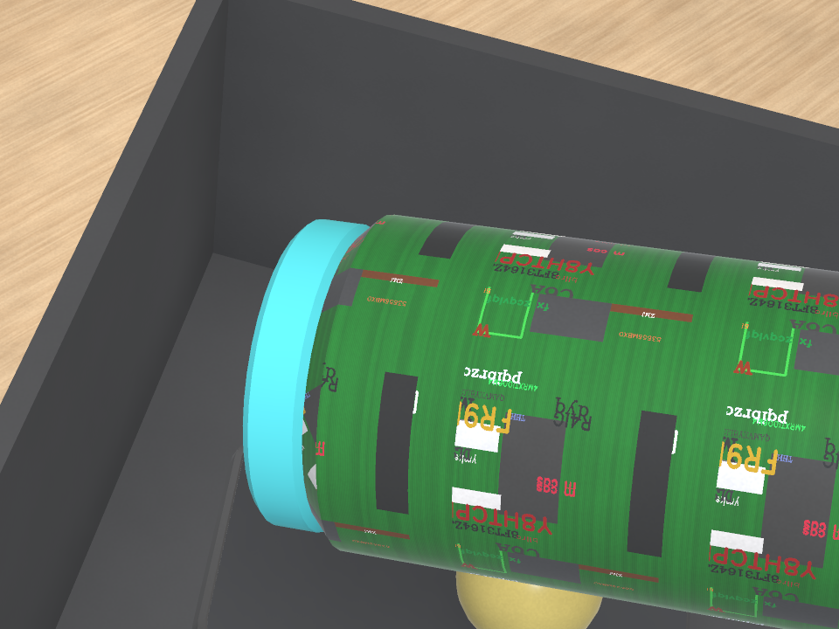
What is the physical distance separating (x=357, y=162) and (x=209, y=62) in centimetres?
6.3

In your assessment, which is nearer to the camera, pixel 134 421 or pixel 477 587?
pixel 477 587

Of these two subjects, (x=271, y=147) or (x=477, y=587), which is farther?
(x=271, y=147)

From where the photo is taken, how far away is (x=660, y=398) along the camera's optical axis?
39.7 centimetres

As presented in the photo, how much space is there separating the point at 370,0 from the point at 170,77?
0.715 ft

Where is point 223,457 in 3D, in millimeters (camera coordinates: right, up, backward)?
(-59, -43, -551)

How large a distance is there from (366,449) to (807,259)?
18.1cm

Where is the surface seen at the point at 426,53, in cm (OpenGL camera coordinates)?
(0.2, 7.3, -51.0)

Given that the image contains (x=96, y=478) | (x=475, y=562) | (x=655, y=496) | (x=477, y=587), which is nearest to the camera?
(x=655, y=496)

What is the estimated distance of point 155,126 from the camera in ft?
1.546

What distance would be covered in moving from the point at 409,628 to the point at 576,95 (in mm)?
154

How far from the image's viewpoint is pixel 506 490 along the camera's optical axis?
40.8cm

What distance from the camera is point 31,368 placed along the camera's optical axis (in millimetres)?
420

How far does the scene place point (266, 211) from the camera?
22.72 inches

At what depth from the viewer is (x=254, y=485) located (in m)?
0.433

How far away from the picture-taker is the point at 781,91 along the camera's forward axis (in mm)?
686

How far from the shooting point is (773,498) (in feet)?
1.283
